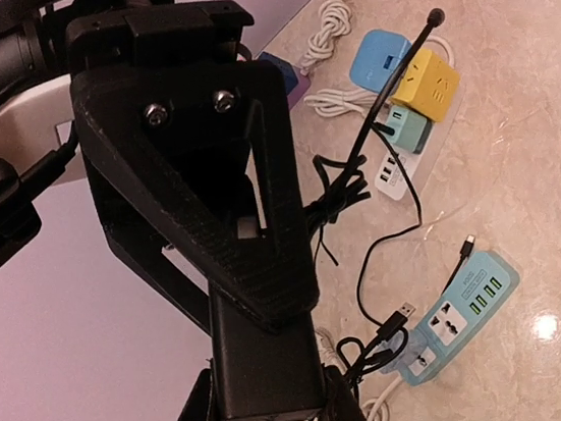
distance camera to the surface at (53, 412)	45.7 centimeters.
the surface at (496, 84) z-depth	32.6 centimeters.
d_depth(the surface at (119, 268), the surface at (41, 270))	9.2 centimeters.
